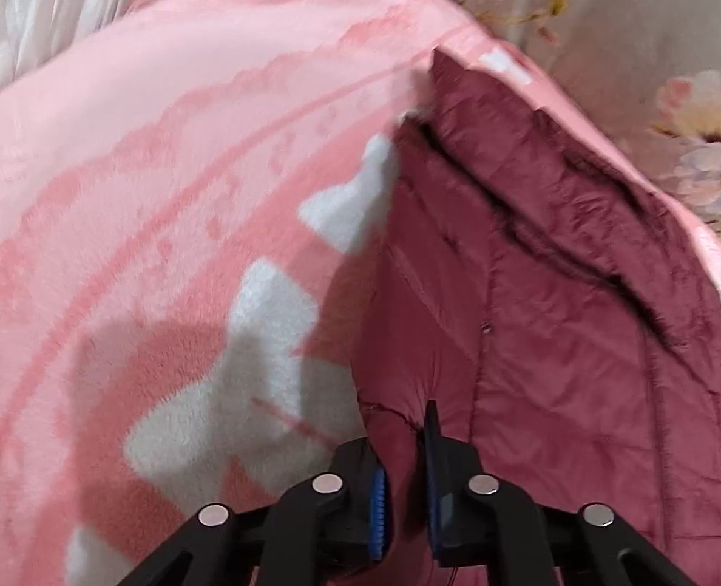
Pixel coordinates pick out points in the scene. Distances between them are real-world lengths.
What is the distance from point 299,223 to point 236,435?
0.114 meters

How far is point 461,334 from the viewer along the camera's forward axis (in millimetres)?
177

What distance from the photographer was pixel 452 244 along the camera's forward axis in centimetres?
20.9

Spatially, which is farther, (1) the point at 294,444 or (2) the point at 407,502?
(1) the point at 294,444

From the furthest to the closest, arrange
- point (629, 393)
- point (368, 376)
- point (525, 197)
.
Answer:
1. point (525, 197)
2. point (629, 393)
3. point (368, 376)

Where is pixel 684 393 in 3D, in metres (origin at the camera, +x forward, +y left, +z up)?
(0.224, -0.280, -0.085)

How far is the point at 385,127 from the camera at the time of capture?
0.898 feet

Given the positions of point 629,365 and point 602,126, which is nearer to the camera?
point 629,365

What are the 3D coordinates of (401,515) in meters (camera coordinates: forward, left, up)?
(0.085, -0.009, -0.058)

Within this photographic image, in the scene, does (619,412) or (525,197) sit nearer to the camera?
(619,412)

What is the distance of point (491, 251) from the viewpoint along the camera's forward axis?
22.4 centimetres

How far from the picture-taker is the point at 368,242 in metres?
0.206

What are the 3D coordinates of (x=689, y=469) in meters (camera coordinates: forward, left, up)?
(0.179, -0.252, -0.136)

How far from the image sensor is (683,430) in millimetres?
200

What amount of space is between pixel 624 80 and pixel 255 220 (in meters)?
0.628

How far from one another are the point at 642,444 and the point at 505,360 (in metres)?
0.128

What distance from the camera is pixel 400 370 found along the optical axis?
0.134 meters

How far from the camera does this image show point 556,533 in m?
0.059

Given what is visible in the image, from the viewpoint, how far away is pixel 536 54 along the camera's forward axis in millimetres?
509

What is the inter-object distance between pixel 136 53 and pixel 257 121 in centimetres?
14.8

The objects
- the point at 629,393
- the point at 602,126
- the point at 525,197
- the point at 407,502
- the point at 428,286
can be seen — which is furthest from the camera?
the point at 602,126

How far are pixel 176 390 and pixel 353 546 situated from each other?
0.107 metres

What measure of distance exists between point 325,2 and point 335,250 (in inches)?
13.69
